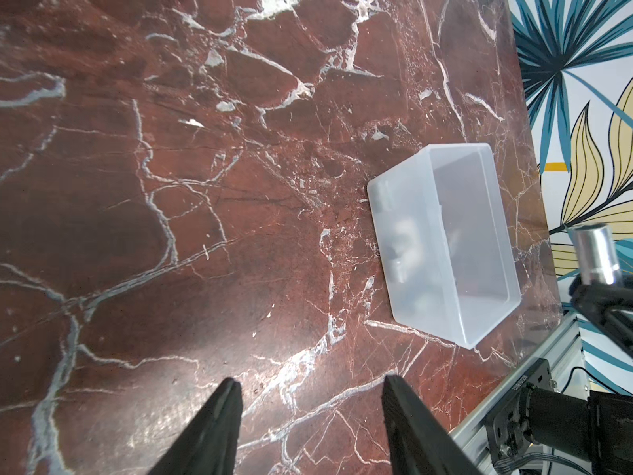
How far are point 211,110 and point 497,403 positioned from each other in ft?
1.475

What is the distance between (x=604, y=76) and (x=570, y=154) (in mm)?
131

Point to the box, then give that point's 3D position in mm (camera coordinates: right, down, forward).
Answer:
(426,150), at (79, -59, 194)

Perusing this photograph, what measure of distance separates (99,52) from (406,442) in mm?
224

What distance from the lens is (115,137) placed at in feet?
0.484

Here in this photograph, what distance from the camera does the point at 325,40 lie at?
9.75 inches

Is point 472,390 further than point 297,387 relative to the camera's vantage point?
Yes

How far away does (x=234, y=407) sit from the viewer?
0.284ft

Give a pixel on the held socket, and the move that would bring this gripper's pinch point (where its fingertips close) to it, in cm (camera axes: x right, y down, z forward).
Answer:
(594, 255), offset (16.7, -4.0, 6.6)

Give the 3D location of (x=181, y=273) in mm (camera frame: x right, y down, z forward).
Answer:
(-82, 20, 159)

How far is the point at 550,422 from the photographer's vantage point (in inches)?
13.21

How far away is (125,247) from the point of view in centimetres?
14.5

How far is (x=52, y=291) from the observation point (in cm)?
12.7

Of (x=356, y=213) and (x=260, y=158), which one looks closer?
(x=260, y=158)

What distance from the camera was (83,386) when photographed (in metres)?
0.130

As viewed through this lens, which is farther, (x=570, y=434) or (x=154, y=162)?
(x=570, y=434)

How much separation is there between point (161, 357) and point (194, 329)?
21mm

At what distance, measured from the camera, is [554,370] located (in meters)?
0.468

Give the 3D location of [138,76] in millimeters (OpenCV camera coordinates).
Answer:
(-107, -90, 157)
